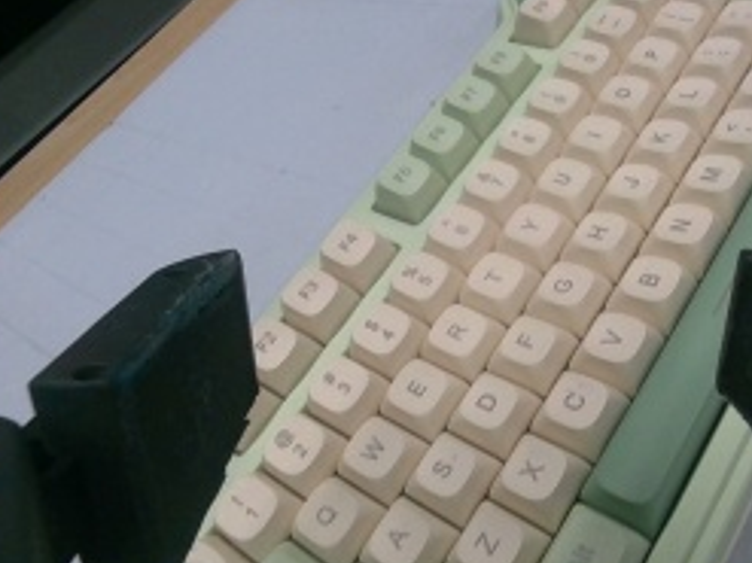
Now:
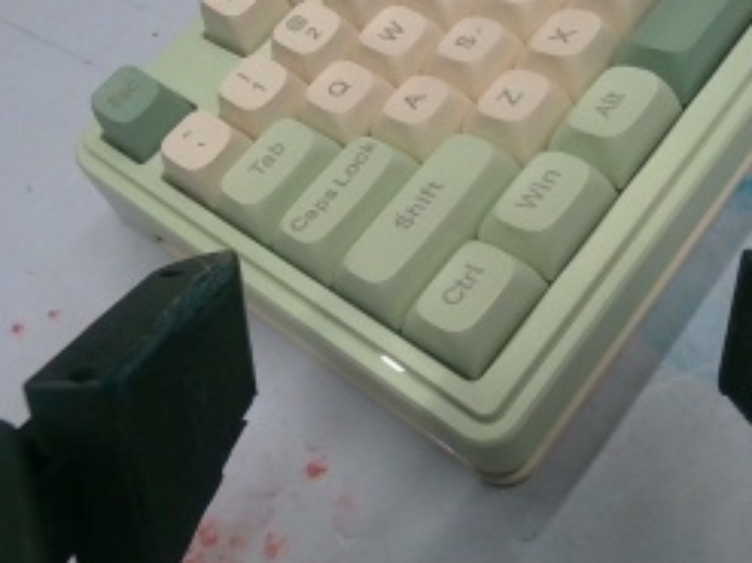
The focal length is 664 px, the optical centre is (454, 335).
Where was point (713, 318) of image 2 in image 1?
out of view
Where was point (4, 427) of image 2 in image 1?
on the gripper
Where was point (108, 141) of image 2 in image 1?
hidden
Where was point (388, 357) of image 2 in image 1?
out of view
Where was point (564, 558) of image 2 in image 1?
out of view
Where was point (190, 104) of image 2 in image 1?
hidden
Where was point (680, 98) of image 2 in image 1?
[647, 536]
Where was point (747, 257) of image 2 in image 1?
on the gripper
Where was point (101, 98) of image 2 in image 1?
hidden
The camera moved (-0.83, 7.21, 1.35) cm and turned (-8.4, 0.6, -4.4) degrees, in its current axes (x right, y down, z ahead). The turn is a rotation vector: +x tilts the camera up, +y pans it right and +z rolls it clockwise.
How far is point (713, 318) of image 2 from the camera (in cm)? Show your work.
In image 1: out of view, so can't triangulate
Depth by eye ≈ 13.2 cm
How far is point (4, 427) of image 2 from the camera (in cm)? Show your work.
In image 1: it moves with the camera, so can't triangulate
Depth by eye ≈ 7.2 cm
